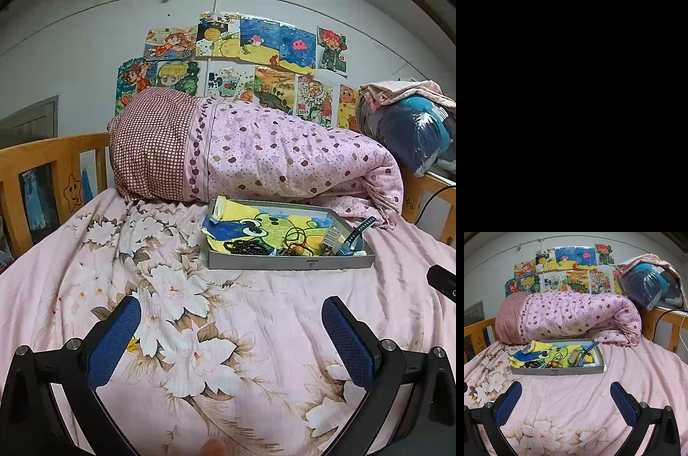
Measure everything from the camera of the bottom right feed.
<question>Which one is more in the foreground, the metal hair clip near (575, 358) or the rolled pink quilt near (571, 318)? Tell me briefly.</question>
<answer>That would be the metal hair clip.</answer>
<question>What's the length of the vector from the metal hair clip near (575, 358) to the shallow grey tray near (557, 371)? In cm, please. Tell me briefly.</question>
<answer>Roughly 7.3cm in a straight line.</answer>
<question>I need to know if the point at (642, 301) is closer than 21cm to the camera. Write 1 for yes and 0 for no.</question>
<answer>0</answer>
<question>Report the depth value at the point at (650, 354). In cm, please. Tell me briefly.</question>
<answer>The point at (650, 354) sits about 36.8cm away.</answer>
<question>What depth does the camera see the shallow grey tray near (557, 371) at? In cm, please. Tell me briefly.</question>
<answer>33.4cm or so.</answer>
